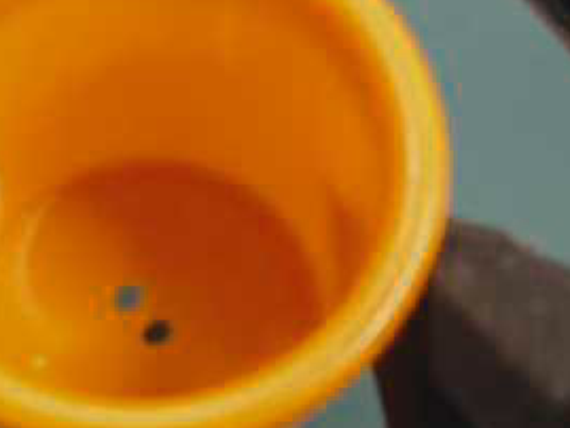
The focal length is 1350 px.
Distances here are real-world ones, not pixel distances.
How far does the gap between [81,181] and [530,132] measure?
0.068m

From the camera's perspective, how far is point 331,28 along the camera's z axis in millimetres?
134

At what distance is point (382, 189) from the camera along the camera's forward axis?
12.9 centimetres

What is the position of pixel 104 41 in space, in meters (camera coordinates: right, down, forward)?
(-0.020, -0.019, 0.149)

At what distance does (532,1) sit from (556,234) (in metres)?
0.041

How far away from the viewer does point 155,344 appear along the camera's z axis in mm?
163

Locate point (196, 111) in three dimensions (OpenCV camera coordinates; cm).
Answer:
(-1.0, -1.2, 15.7)

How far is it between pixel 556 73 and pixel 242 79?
0.064 meters

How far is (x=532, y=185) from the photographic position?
0.192 m

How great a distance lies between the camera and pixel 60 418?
0.109 m

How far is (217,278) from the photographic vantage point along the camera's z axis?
16.4 centimetres

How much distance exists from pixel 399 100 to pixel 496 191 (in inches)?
2.67

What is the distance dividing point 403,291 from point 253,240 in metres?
0.049

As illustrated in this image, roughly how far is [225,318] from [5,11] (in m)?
0.048

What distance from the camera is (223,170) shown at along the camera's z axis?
0.162 metres

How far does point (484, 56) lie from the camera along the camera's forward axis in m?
0.199

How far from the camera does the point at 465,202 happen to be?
19.1 cm

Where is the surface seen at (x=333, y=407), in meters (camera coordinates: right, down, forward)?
(0.006, 0.025, 0.178)
